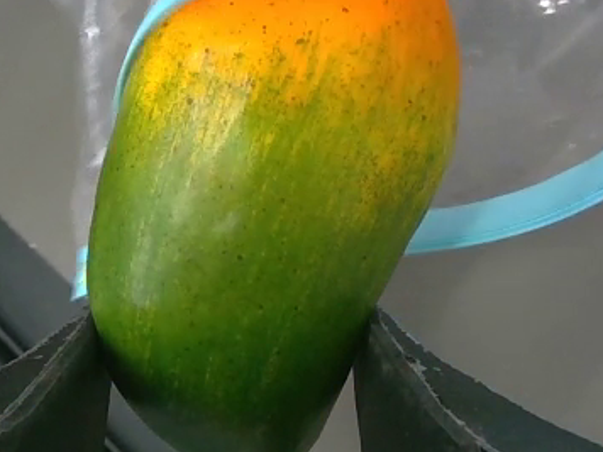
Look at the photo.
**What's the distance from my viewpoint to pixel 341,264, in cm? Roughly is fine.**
Somewhere near 11 cm.

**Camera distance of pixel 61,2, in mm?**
Approximately 272 mm.

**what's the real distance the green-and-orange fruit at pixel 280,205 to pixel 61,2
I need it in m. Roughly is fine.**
Roughly 0.21 m in a straight line.

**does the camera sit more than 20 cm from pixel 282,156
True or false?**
False

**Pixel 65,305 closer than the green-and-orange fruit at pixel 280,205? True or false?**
False

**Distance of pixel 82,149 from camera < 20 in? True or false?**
True

